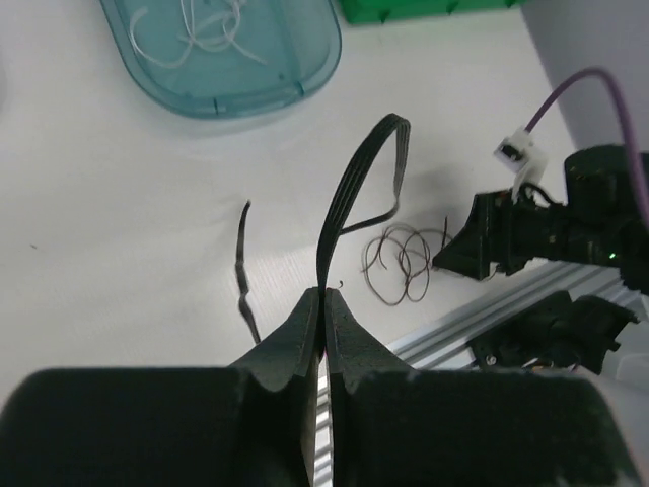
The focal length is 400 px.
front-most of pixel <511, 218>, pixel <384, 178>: pixel <511, 218>
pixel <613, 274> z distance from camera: 67.1 cm
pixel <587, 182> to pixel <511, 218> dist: 9.5 cm
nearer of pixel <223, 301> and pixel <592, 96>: pixel <223, 301>
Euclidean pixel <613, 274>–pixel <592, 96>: 31.2 cm
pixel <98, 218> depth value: 46.5 cm
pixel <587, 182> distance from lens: 35.3 cm
